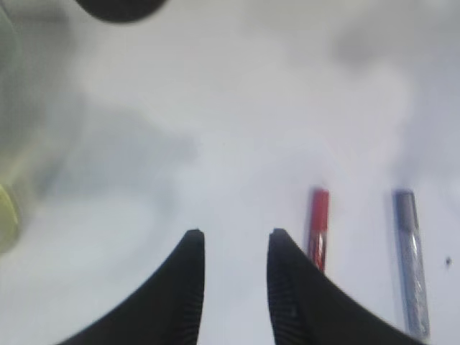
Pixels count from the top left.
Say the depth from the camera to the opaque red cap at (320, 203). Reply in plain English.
Estimated at 274 millimeters.
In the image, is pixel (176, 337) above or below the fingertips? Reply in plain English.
Pixel (176, 337) appears below the fingertips in the image.
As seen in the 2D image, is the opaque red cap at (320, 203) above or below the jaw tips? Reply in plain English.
The opaque red cap at (320, 203) appears above the jaw tips in the 2D image.
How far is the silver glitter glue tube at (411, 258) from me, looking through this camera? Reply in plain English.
Estimated at 279 millimeters.
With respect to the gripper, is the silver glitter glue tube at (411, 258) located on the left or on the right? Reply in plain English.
Should be right.
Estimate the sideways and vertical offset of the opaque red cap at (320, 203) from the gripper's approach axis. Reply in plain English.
You'd move 67 millimeters to the right and 56 millimeters down.
